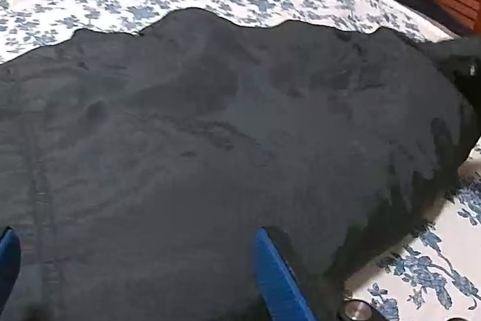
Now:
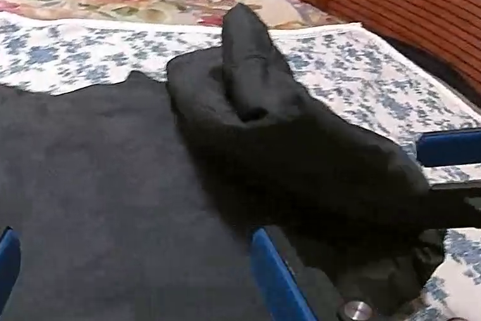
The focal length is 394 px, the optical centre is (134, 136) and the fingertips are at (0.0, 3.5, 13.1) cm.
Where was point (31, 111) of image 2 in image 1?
out of view
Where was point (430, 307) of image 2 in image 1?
[421, 255]
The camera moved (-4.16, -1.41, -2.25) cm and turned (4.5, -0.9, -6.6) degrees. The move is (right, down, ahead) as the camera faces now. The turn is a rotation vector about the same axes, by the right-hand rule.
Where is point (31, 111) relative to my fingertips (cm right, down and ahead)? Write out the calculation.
In image 1: out of view, so can't triangulate
Depth ≈ 31.6 cm
Right of the camera ≈ -8.5 cm
Down from the camera ≈ -2.0 cm
From the fingertips = (right, down, depth) − fingertips = (-8.5, -2.0, 31.6) − (0.0, 3.5, 13.1) = (-8.5, -5.5, 18.5) cm
Between the fingers? no
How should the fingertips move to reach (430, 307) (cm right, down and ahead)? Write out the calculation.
In image 1: (421, 255)
Lens distortion: too large to triangulate
Depth ≈ 20.7 cm
Right of the camera ≈ 21.8 cm
Down from the camera ≈ 12.6 cm
From the fingertips = (right, down, depth) − fingertips = (21.8, 12.6, 20.7) − (0.0, 3.5, 13.1) = (21.8, 9.1, 7.6) cm
Between the fingers? no
